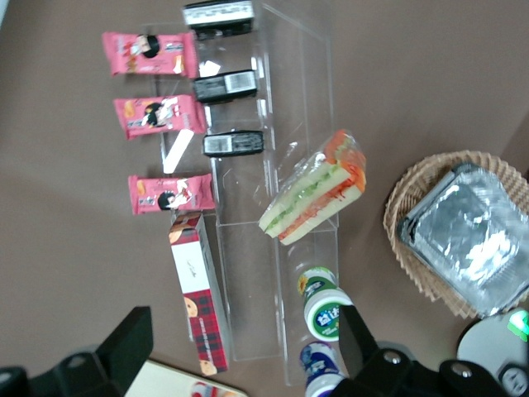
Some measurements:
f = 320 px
[request] What's the sideways direction that gets the gripper clear of the sandwich?
[reply] left
[request] Which side of the gripper jaws is the red plaid biscuit box @ (198, 289) on in the image, right or left?
[reply] left
[request] Against the sandwich as a reference, what is the depth of the red plaid biscuit box @ (198, 289) relative to the camera? Answer farther or closer.
[reply] farther
[request] Relative to where the sandwich is in the frame, is the red plaid biscuit box @ (198, 289) up or down?
[reply] down
